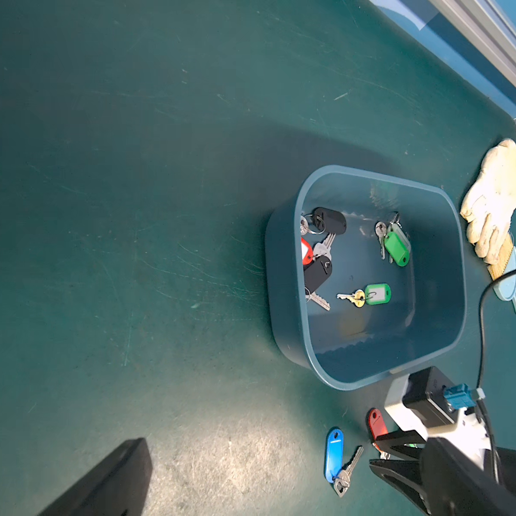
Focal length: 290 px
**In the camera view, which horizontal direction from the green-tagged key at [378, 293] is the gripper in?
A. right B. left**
B. left

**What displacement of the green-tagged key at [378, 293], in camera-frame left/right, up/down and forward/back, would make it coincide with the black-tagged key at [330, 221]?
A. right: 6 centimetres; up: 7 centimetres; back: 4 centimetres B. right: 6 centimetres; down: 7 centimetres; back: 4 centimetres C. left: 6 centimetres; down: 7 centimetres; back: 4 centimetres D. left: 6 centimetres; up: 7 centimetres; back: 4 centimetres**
D. left: 6 centimetres; up: 7 centimetres; back: 4 centimetres

